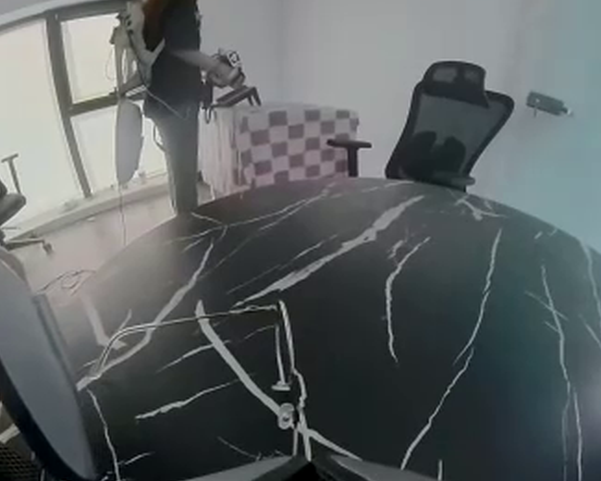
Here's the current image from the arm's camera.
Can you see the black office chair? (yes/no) Yes
